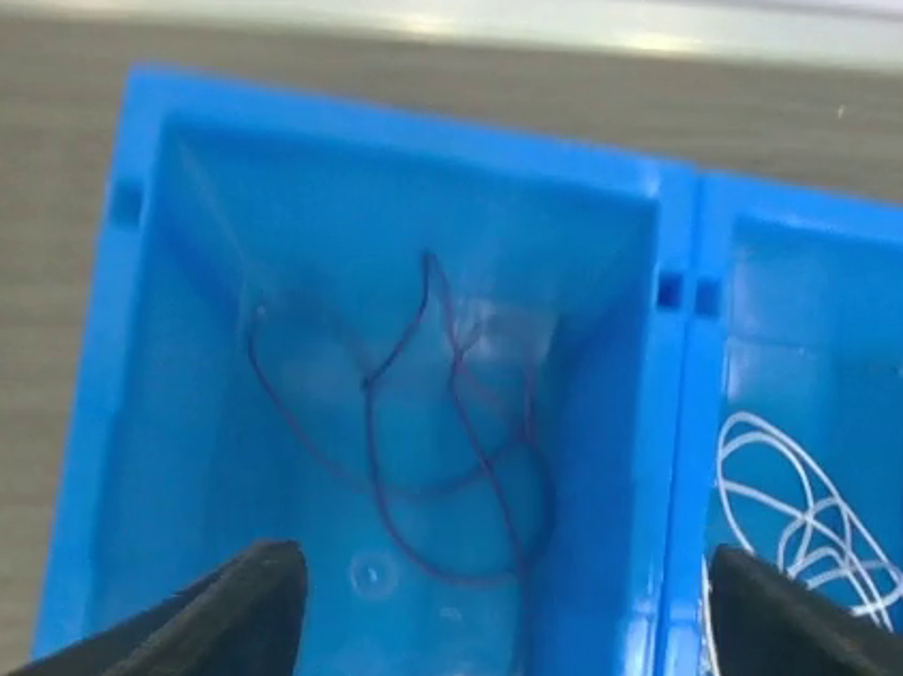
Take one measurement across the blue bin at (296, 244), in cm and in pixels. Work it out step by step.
True span ≈ 14.9 cm
Opposite edges: (62, 487), (664, 558)
Apparent span = √((664 - 62)² + (558 - 487)²) = 606 px
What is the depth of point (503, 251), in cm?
27.0
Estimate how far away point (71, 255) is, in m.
0.310
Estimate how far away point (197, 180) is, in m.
0.236
